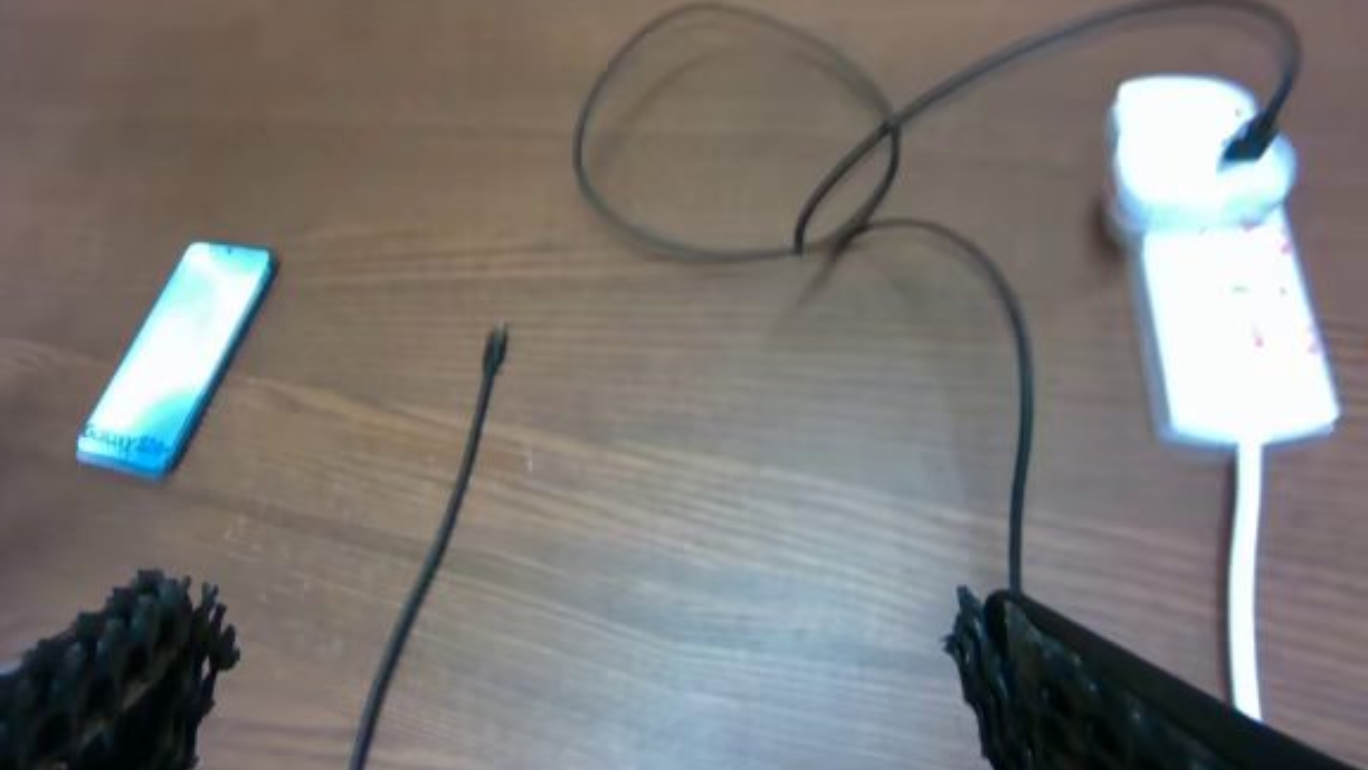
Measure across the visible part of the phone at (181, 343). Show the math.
Real span: about 16.0 cm
Endpoints: (117, 469), (233, 245)
Span in the image = sqrt((233 - 117)^2 + (469 - 245)^2) = 252 px
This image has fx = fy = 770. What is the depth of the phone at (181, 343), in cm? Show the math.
Depth = focal length * real span / span in the image = 770 * 16.0 / 252 = 48.9 cm
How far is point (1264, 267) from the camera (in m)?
0.36
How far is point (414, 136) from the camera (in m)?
0.55
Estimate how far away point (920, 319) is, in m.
0.41
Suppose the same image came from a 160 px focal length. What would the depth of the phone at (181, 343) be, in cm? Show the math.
Depth = focal length * real span / span in the image = 160 * 16.0 / 252 = 10.2 cm
